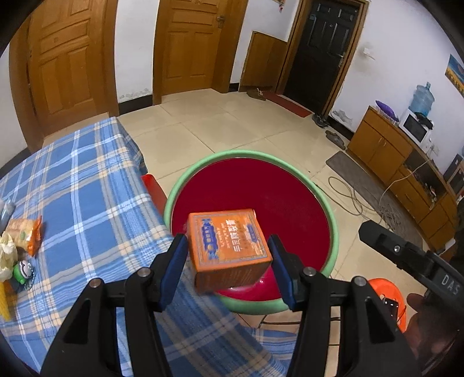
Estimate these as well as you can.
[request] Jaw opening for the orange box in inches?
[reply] ~1.9 inches
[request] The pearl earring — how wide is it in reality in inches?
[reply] not visible
